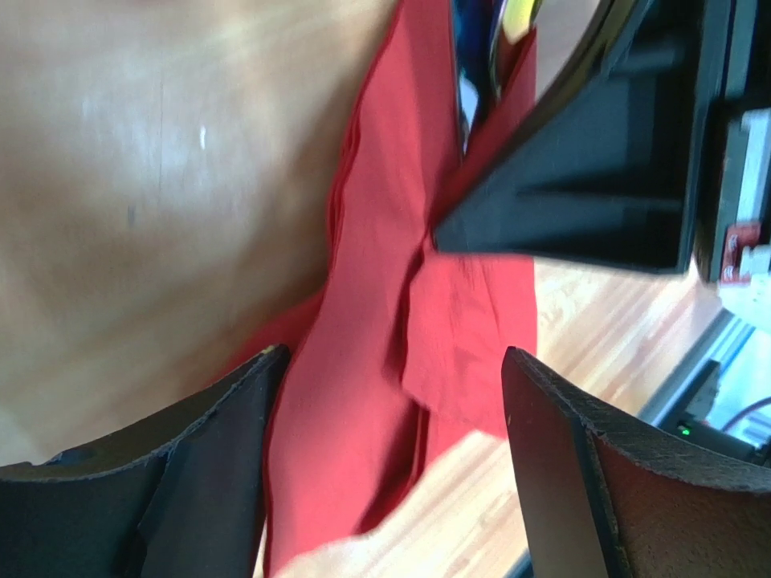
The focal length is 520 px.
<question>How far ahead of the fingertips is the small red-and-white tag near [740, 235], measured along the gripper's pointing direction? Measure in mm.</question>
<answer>16</answer>
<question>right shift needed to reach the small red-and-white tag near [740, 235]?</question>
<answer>Yes.</answer>
